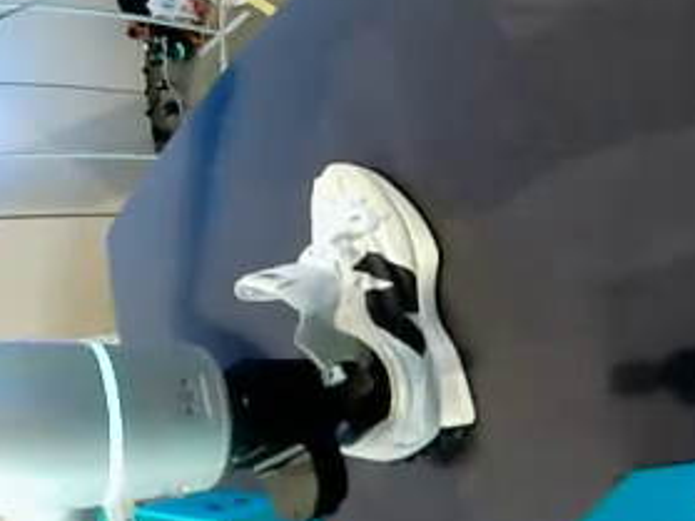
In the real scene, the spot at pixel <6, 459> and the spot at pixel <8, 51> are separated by 287.7 centimeters, point to point.
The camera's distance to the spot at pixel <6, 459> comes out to 20.7 centimeters.
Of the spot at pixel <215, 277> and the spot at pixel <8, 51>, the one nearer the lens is the spot at pixel <215, 277>.
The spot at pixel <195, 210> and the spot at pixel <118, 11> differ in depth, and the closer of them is the spot at pixel <195, 210>.
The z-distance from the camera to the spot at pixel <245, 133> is 73.9 centimeters.
